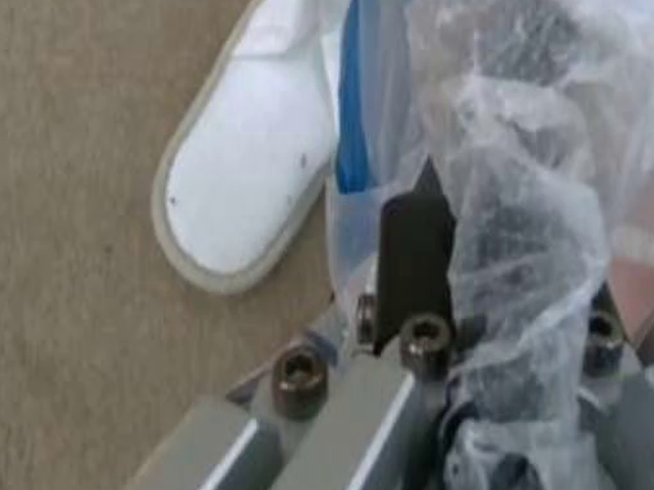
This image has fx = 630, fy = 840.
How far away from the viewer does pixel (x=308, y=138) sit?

39.7 centimetres

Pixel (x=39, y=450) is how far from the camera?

36.3 centimetres

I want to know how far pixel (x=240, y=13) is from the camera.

42.4 centimetres

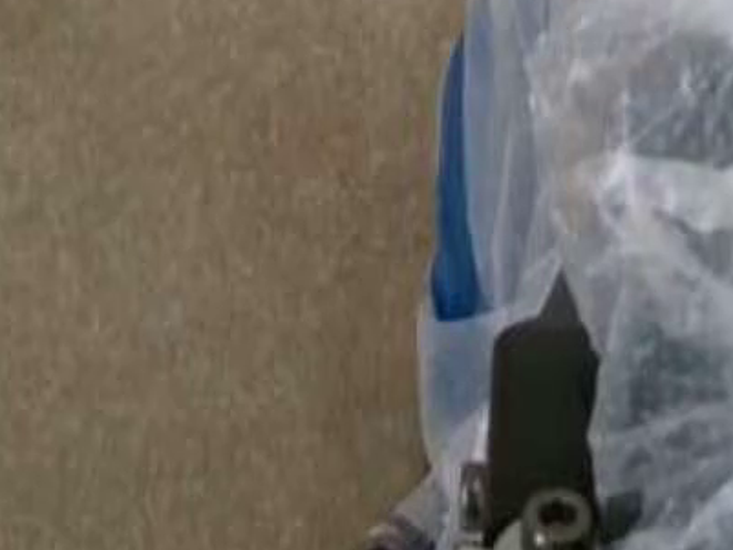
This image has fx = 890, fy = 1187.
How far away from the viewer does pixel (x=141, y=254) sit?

38.4 centimetres

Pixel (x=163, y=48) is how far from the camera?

40.3 centimetres

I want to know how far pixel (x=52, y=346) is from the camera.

37.6 centimetres

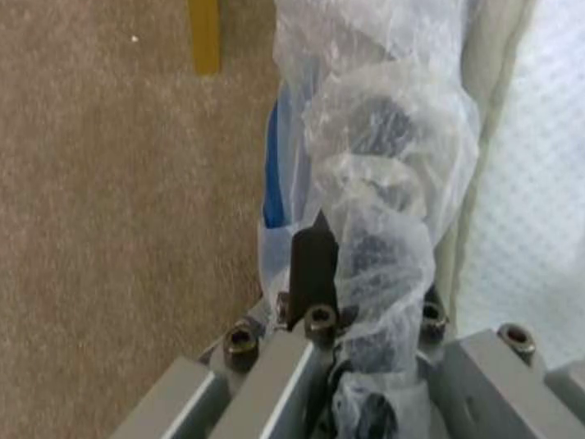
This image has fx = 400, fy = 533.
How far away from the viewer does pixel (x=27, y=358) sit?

34.4 centimetres

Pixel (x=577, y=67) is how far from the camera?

11.3 centimetres

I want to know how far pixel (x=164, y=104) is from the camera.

40.9 centimetres

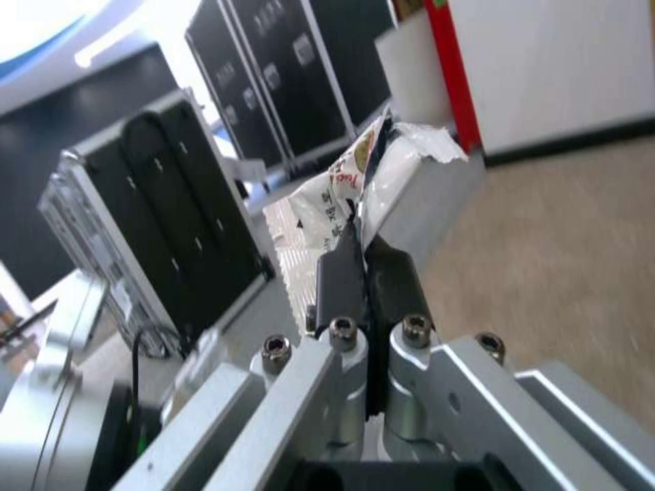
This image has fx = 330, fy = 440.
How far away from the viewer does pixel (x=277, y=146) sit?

252.5 centimetres

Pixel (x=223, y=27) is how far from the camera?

238.9 centimetres

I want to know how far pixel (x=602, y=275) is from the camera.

67.7 centimetres

